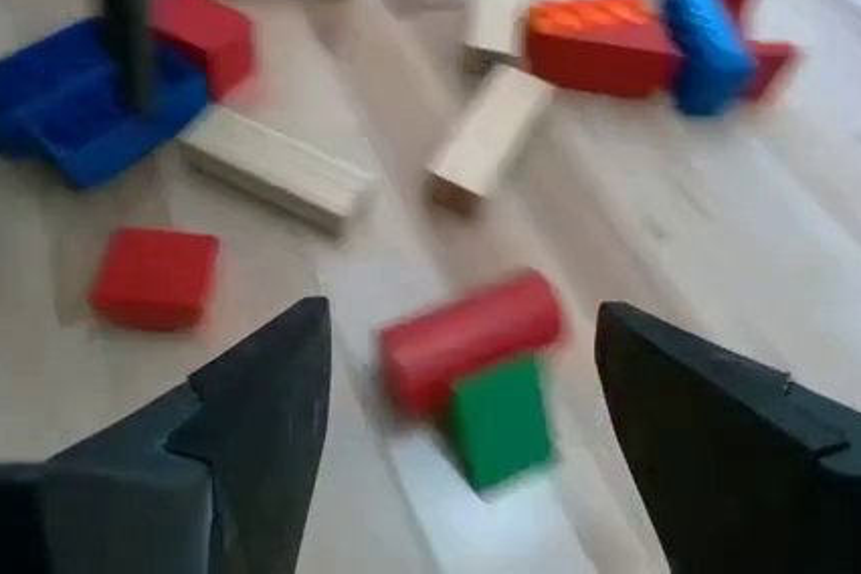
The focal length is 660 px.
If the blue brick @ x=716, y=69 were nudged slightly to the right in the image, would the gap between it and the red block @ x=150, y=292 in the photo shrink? No.
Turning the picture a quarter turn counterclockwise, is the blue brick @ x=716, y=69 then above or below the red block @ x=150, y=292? Above.
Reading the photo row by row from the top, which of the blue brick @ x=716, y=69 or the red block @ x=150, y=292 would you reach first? The blue brick.
